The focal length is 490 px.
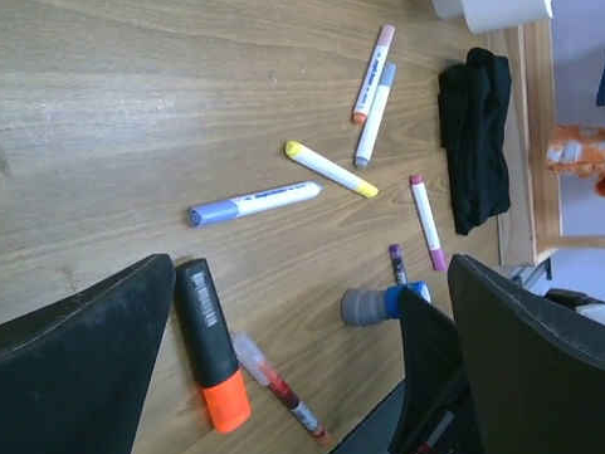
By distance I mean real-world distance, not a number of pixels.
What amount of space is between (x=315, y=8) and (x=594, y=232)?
80.8 cm

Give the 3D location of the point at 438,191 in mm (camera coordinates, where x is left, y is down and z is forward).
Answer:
(-165, -43, 590)

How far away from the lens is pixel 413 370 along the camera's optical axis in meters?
0.37

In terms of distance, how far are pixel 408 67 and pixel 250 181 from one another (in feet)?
0.93

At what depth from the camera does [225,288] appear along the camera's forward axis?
324 millimetres

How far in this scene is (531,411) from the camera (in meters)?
0.09

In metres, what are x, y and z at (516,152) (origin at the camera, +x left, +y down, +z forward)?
(-0.327, -0.113, 0.729)

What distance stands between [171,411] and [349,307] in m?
0.18

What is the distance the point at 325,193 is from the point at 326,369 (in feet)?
0.48

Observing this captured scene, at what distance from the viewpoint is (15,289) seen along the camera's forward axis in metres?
0.23

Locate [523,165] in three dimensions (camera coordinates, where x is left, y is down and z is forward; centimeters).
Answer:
(-34.0, -9.4, 73.2)

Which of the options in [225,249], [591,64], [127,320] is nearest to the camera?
[127,320]

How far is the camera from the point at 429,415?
33.9cm

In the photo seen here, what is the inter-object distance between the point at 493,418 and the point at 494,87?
545 millimetres

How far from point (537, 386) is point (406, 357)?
0.29m

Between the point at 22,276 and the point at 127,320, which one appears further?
the point at 22,276

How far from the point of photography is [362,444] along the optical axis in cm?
45.2

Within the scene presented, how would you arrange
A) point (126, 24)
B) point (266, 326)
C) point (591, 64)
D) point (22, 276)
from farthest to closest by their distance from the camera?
1. point (591, 64)
2. point (266, 326)
3. point (126, 24)
4. point (22, 276)

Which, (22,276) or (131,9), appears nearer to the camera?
(22,276)

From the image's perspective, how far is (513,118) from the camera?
28.64 inches

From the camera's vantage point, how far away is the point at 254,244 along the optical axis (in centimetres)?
34.5

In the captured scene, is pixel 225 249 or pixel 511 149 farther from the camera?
pixel 511 149

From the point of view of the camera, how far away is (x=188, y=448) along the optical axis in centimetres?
30.1
